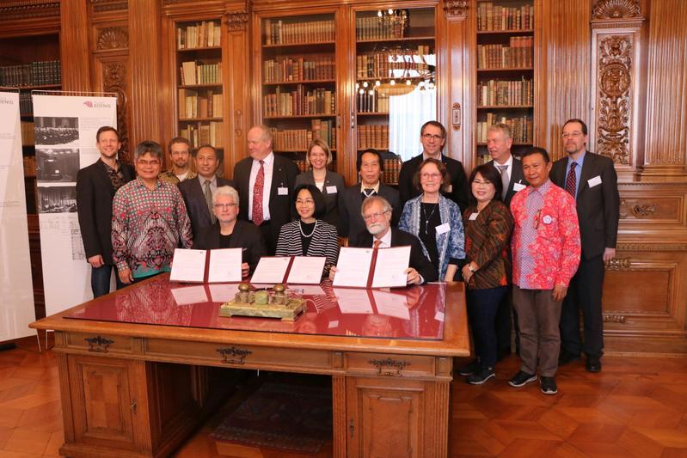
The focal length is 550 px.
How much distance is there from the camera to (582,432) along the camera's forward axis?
117 inches

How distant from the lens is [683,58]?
4.18 meters

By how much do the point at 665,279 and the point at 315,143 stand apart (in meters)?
2.93

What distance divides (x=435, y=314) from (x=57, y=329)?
1.71 m

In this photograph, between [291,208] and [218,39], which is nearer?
[291,208]

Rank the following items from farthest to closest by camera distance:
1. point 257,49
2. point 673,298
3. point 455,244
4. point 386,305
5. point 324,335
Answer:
point 257,49 > point 673,298 > point 455,244 > point 386,305 > point 324,335

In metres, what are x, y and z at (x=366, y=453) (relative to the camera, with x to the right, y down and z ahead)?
(0.10, 0.93, 2.27)

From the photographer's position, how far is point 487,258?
3424 mm

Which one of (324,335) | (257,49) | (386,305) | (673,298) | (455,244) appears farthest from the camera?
(257,49)

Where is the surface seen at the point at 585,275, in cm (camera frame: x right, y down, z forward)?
(174, 33, 393)

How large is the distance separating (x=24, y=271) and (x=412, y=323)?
372 centimetres

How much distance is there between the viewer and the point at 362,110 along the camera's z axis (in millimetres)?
4949

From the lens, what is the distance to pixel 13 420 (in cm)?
322

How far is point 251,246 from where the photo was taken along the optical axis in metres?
3.52

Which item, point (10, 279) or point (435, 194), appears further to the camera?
point (10, 279)

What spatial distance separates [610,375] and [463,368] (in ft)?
3.39

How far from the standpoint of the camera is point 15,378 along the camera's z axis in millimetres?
3918

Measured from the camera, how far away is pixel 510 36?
470cm

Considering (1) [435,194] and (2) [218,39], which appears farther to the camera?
(2) [218,39]

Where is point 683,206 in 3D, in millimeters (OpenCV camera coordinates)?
(2633, -173, 4246)

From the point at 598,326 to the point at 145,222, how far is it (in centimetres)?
324

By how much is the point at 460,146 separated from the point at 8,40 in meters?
5.06

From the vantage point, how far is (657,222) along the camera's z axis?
4.28m
